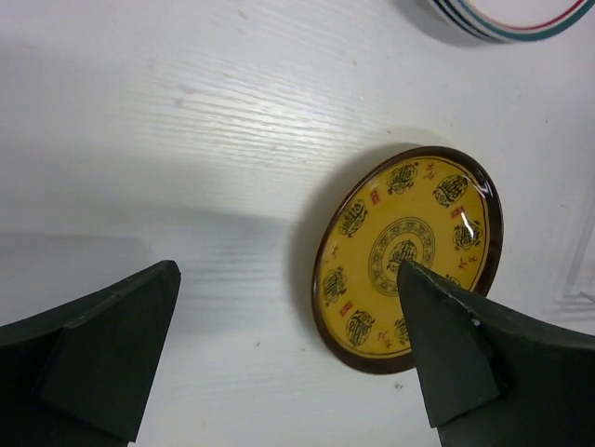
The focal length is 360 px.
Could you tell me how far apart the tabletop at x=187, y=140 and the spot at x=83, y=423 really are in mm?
Best guess: 116 mm.
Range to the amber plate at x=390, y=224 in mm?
219 mm from the camera.
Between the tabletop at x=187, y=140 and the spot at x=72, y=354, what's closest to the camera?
Pretty sure it's the spot at x=72, y=354.
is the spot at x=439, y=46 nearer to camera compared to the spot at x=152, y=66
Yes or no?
no
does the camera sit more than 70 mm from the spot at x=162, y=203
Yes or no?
yes
